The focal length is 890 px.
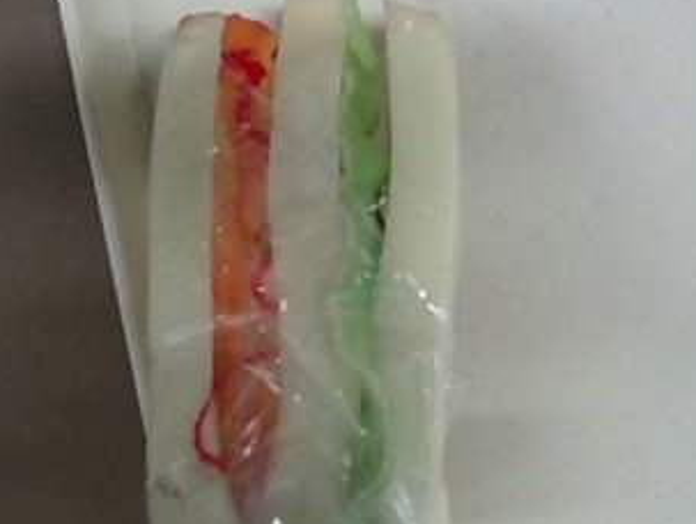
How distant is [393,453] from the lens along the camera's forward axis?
12.8 cm

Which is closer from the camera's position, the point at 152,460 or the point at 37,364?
the point at 152,460

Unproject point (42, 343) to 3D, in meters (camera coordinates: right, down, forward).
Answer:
(-0.070, 0.018, 0.216)

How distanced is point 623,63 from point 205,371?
0.114m

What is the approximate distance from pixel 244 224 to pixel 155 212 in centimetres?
1.5

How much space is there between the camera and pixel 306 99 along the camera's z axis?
150mm

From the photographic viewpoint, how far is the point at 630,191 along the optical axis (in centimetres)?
19.6

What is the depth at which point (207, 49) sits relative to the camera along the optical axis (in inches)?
6.22

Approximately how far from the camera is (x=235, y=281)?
0.452 ft

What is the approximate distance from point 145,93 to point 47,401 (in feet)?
0.256

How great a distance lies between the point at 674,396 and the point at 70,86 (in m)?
0.156

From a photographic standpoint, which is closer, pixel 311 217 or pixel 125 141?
pixel 311 217

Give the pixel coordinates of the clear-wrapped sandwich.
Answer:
[304,306]

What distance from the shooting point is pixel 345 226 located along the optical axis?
14.1 centimetres

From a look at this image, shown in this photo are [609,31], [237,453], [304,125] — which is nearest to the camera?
[237,453]

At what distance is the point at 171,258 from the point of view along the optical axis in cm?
14.1

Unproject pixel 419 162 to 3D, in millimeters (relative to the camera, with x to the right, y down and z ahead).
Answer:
(12, -17, 147)

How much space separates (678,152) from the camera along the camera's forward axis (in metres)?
0.193
